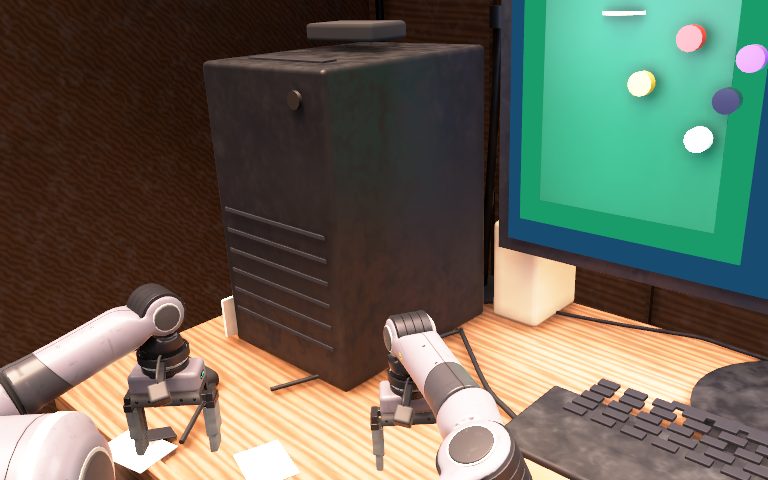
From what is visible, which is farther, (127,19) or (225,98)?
(127,19)

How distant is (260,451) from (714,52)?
3.518 ft

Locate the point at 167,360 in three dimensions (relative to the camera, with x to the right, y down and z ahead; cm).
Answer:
(-28.7, 16.0, 92.8)

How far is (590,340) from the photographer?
1.67 m

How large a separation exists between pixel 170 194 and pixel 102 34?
64.5 cm

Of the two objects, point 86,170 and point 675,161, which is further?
point 86,170

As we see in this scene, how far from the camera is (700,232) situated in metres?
1.28

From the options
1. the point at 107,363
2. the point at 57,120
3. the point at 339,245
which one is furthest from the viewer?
the point at 57,120

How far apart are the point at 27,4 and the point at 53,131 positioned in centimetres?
41.4

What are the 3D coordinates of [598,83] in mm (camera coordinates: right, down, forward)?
(408, -298, 1334)

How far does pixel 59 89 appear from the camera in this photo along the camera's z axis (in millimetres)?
2393

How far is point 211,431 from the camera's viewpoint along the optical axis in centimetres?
98.7

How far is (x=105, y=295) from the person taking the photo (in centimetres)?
267.0

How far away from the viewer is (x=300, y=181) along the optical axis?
139.7 centimetres

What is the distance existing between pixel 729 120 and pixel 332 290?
0.79 metres

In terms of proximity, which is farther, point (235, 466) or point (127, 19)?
point (127, 19)

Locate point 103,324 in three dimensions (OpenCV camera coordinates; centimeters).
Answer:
(-35.1, 10.6, 87.8)

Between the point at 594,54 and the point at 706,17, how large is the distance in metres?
0.21

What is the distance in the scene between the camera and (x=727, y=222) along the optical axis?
124.1 centimetres

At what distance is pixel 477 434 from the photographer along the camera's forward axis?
2.362 feet

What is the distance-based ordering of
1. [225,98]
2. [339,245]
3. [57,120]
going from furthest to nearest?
[57,120] → [225,98] → [339,245]

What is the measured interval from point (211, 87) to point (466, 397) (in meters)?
1.01

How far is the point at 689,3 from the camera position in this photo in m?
1.18
